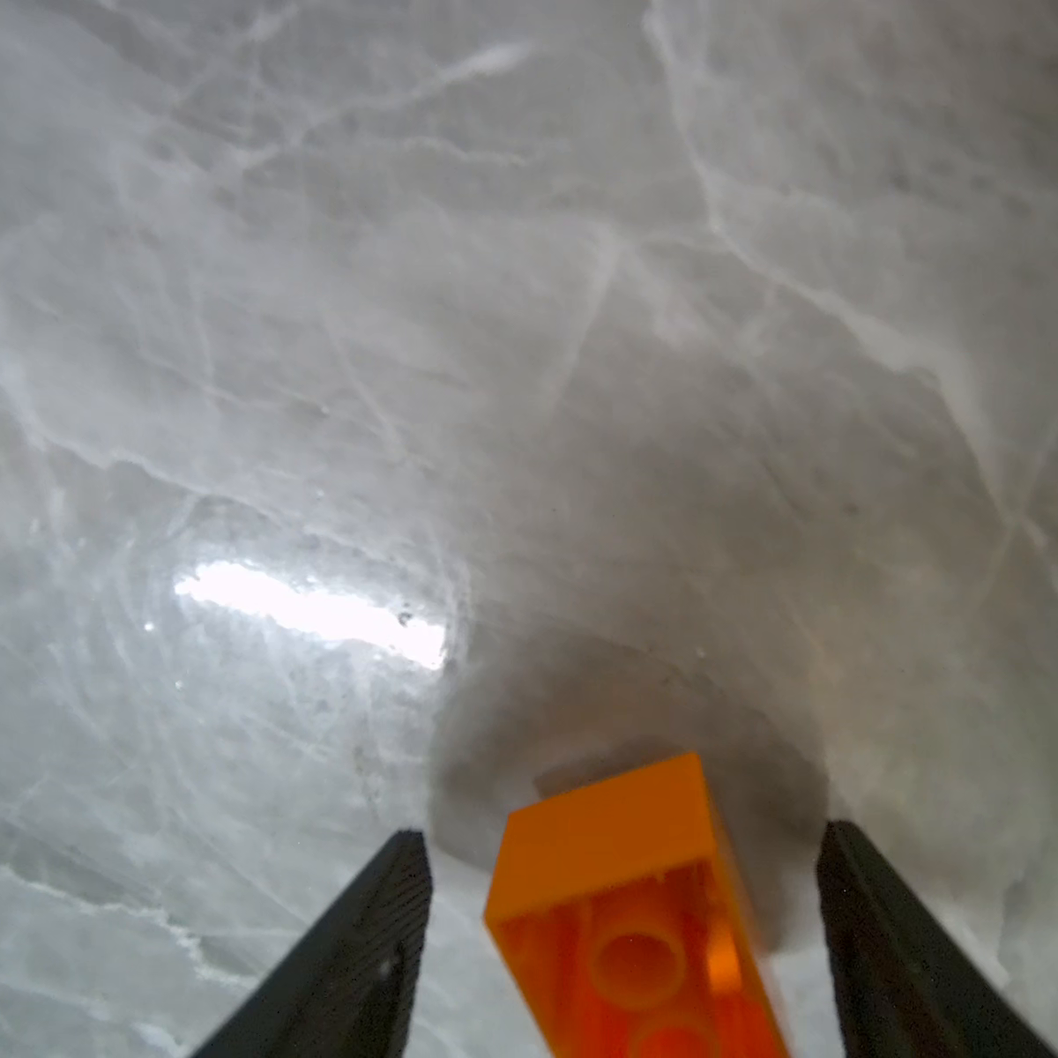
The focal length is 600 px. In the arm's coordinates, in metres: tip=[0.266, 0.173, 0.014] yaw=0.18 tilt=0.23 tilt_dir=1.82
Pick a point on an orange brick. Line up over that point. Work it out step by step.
Orange brick: pixel (619, 878)
Going straight down, the gripper lands at: (612, 865)
Offset right in the picture ≈ 0.001 m
Offset up in the picture ≈ 0.010 m (measured parallel to the ground, though from here the point appears below the landing spot)
Picture right, in the arm's axes = (cos(yaw), sin(yaw)) = (cos(0.18), sin(0.18)) = (0.984, 0.179)
Picture up, in the arm's axes = (-sin(yaw), cos(yaw)) = (-0.179, 0.984)
Move = offset right · picture right + offset up · picture up = 0.001 · (0.984, 0.179) + 0.010 · (-0.179, 0.984) = (-0.001, 0.010) m
New position = tip + move = (0.266, 0.173) + (-0.001, 0.010) = (0.265, 0.183) m
Length of the move = √((-0.001)² + 0.010²) = 0.010 m
Lined up already (within 0.02 m)? 0.010 < 0.02, so yes
